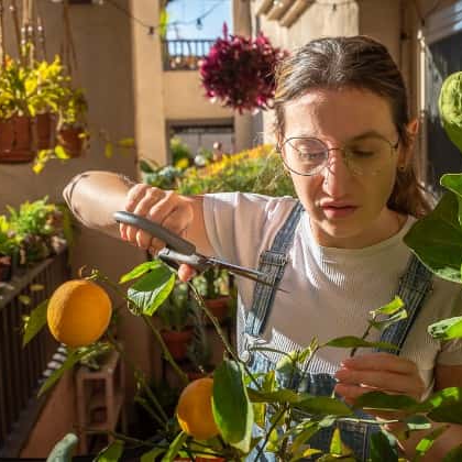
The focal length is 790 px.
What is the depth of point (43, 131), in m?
2.742
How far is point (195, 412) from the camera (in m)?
0.398
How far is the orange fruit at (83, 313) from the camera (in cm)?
44.7
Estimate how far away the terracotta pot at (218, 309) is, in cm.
408.2
